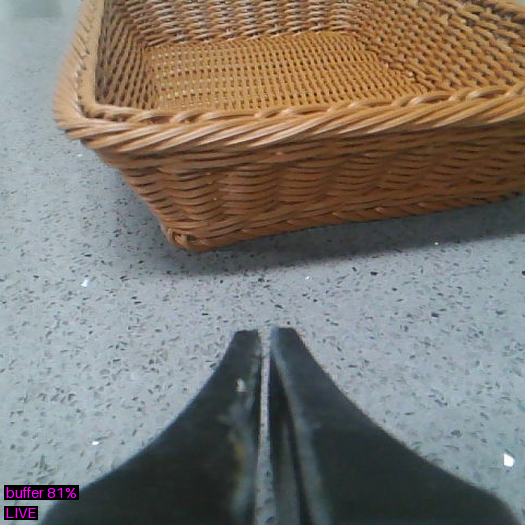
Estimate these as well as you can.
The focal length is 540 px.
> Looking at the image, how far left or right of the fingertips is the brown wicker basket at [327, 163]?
right by 0.025 metres
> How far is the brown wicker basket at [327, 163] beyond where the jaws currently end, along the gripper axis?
0.089 metres
